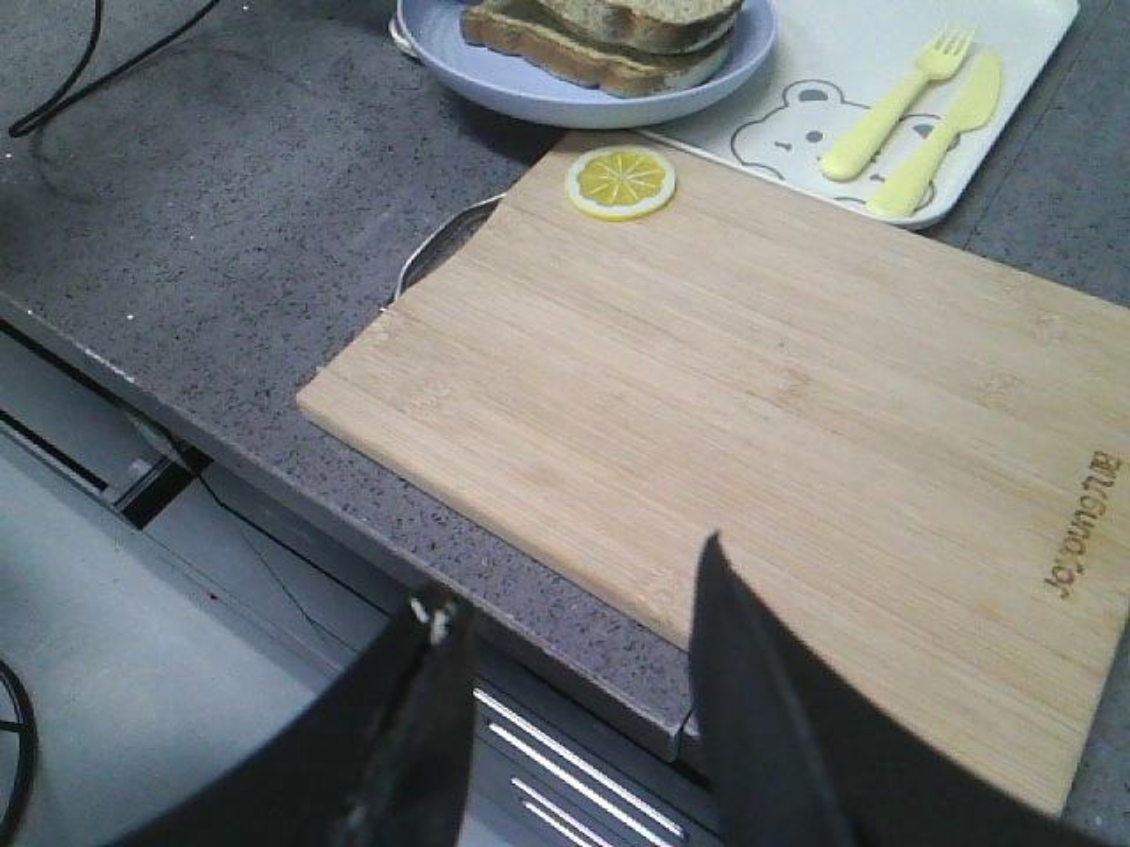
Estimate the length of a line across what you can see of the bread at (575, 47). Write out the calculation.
Actual size ≈ 15.7 cm
Opposite edges: (461, 29), (715, 71)
Size in pixels = √((715 − 461)² + (71 − 29)²) = 257 px
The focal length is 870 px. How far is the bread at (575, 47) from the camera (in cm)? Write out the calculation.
Distance = focal length × actual size ÷ size in pixels = 870 × 15.7 ÷ 257 = 53.1 cm
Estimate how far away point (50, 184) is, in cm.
52.1
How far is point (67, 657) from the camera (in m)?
1.236
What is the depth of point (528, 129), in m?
0.524
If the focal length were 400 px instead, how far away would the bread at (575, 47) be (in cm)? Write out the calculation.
Distance = focal length × actual size ÷ size in pixels = 400 × 15.7 ÷ 257 = 24.4 cm
